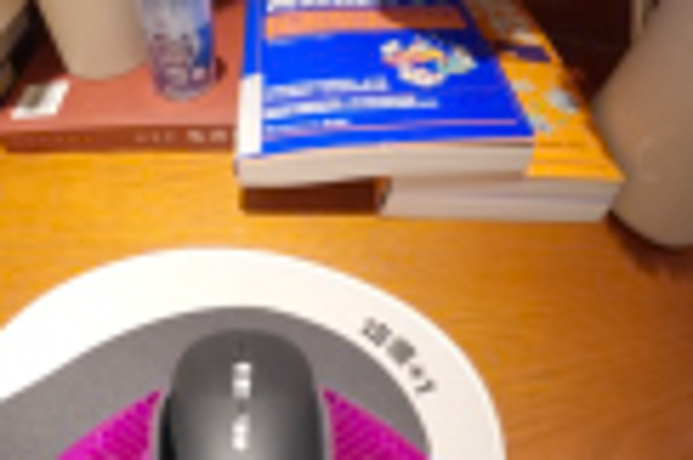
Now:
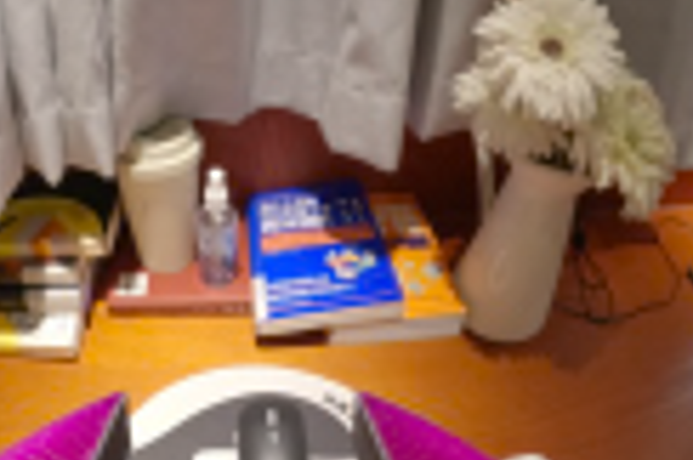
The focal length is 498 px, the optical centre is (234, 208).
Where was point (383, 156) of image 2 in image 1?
out of view
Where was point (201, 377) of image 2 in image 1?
[130, 266]
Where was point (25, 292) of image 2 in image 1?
out of view
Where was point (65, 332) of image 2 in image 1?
out of view
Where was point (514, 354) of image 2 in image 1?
[673, 267]
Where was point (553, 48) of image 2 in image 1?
out of view
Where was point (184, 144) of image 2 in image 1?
out of view
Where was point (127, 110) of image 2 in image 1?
out of view
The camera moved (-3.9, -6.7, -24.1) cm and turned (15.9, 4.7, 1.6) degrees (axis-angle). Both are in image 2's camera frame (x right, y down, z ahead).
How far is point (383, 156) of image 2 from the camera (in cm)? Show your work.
Same point in image 1: out of view, so can't triangulate
Depth by eye: about 42.1 cm
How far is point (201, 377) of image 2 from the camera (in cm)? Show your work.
Same point in image 1: (130, 266)
Lens distortion: too large to triangulate
Depth by eye: about 46.7 cm
